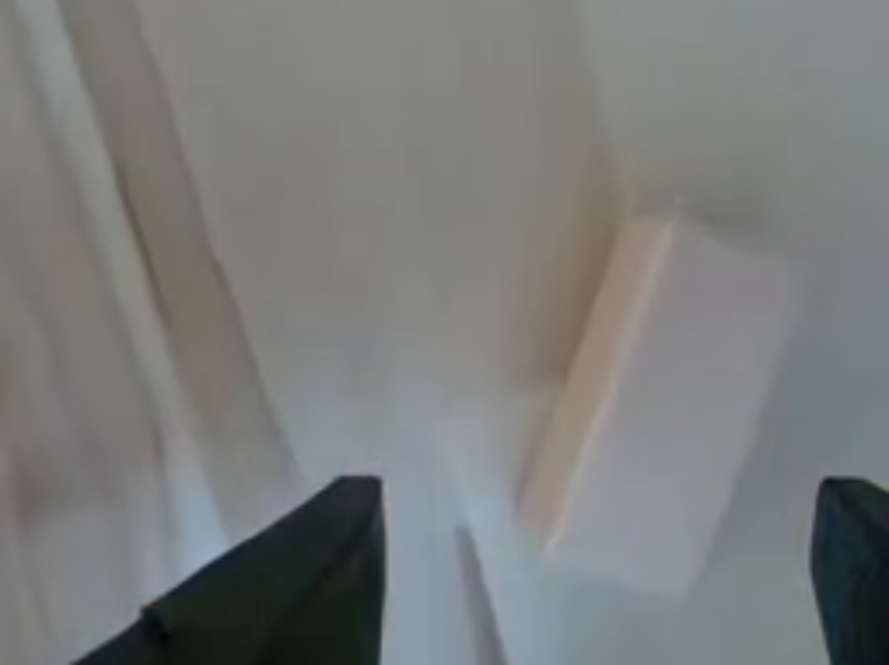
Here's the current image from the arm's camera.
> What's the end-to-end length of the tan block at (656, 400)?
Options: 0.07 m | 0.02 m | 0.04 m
0.07 m
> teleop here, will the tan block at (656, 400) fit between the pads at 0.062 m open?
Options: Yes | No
Yes
